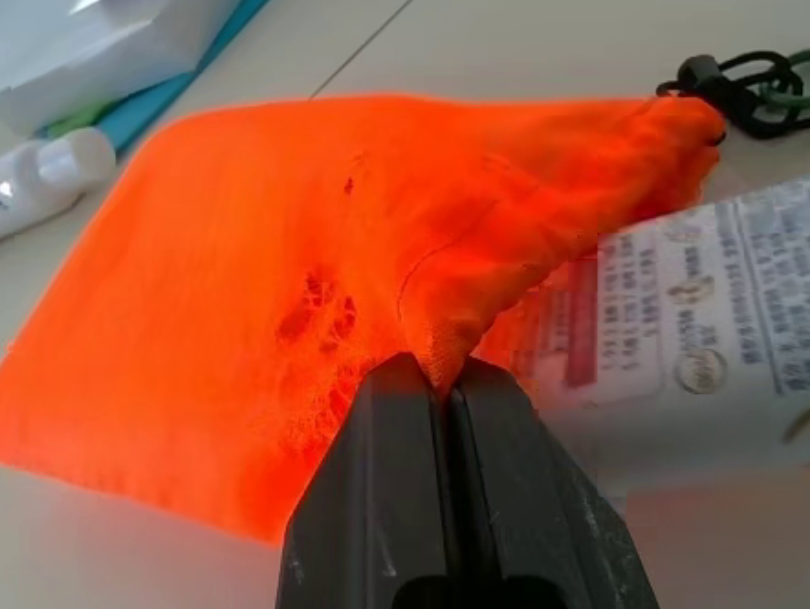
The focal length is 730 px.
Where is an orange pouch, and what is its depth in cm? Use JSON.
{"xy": [283, 246], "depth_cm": 15.5}
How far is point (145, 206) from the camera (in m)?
0.220
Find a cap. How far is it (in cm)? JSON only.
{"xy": [76, 164], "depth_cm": 35.6}
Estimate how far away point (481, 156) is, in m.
0.138
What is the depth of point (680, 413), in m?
0.097
